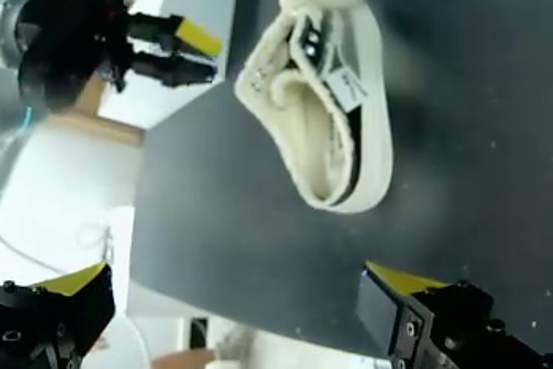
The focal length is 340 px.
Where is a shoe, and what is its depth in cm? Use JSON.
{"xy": [349, 148], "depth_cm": 24.6}
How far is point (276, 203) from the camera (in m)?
0.38
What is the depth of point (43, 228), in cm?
135.3
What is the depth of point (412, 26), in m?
0.27
